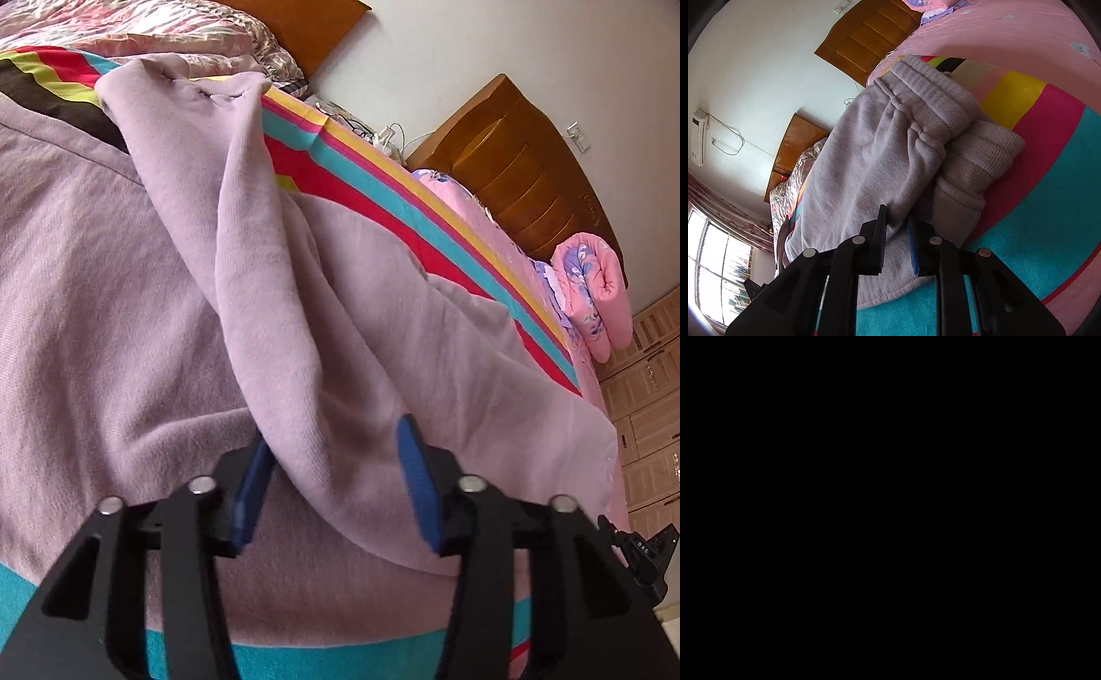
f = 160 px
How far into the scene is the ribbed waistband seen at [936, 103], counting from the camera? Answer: About 117 mm
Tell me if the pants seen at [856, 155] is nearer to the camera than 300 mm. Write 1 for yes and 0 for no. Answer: 1
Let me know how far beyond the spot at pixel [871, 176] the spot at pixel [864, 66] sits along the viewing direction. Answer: About 1013 mm
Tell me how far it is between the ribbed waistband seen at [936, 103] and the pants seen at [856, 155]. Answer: About 99 mm
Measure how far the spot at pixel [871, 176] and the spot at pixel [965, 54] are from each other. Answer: About 445 mm
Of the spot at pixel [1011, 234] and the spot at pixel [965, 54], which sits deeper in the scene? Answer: The spot at pixel [965, 54]
